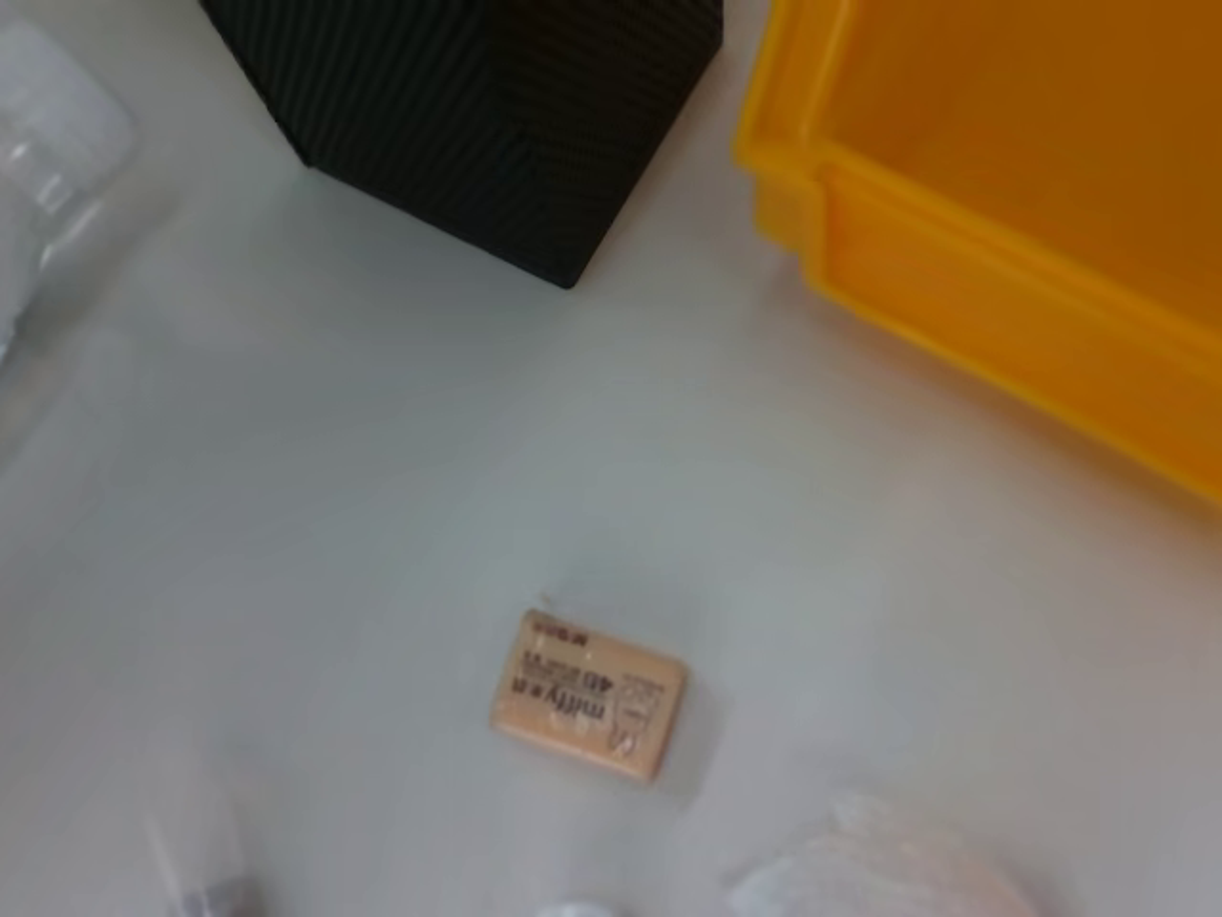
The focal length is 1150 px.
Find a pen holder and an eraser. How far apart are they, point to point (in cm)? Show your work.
Pen holder: at (480, 98), depth: about 19.7 cm
Eraser: at (587, 694), depth: about 21.2 cm
Difference in the image plane: about 10.6 cm
Depth difference = 21.2 - 19.7 = 1.5 cm
Total distance = sqrt(difference in the image plane^2 + depth difference^2) = sqrt(10.6^2 + 1.5^2) = 10.7 cm
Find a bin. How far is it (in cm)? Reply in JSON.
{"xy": [993, 230], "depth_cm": 17.5}
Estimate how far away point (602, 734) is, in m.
0.209
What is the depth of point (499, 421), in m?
0.242
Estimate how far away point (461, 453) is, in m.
0.241
